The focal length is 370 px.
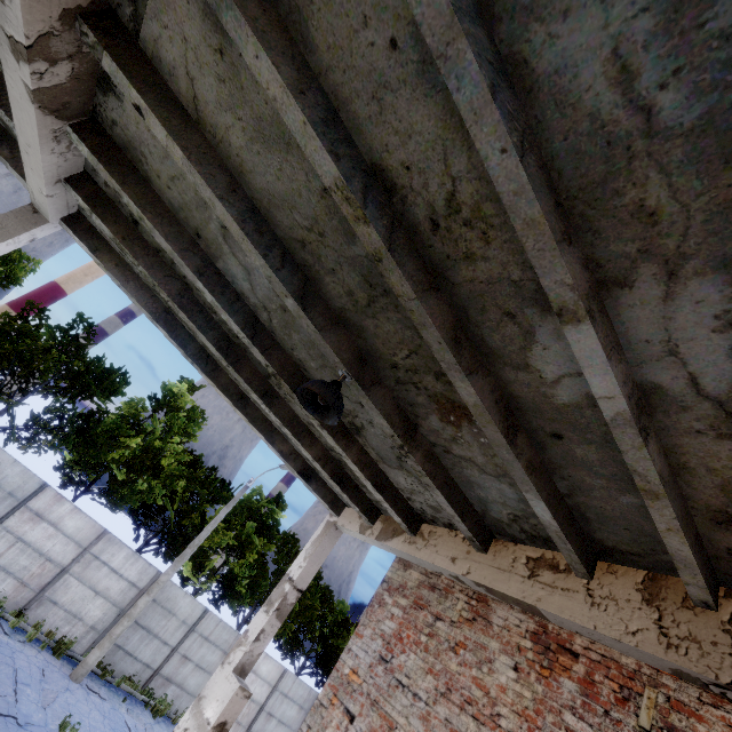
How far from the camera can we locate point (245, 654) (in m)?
5.99

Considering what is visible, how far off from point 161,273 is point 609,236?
499 centimetres

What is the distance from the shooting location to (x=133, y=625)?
15.7 metres

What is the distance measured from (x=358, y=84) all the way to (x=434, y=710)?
6.48 meters

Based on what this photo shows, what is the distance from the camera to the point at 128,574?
15883mm

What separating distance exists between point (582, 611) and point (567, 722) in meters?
1.15

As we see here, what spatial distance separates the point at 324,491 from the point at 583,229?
639cm

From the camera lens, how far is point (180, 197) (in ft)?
12.7

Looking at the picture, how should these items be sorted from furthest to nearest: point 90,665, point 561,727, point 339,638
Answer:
1. point 339,638
2. point 90,665
3. point 561,727

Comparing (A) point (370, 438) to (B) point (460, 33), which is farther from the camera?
(A) point (370, 438)

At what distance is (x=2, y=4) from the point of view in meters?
2.48

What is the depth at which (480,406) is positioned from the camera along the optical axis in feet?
10.2

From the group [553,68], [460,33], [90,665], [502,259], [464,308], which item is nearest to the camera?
[460,33]

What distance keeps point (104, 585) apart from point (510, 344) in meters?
19.7

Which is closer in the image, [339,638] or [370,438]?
[370,438]

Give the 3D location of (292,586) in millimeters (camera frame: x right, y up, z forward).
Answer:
(-1331, -3971, 6602)

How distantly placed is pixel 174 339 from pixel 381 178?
4.64m

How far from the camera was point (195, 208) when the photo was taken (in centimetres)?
388

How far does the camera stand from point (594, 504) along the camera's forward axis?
361 centimetres

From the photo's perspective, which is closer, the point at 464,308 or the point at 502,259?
the point at 502,259

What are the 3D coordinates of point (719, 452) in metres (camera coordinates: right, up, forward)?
(2.49, -0.61, 2.58)

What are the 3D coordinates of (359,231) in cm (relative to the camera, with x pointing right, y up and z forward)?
(-4, 96, 261)

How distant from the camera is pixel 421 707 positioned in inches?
182
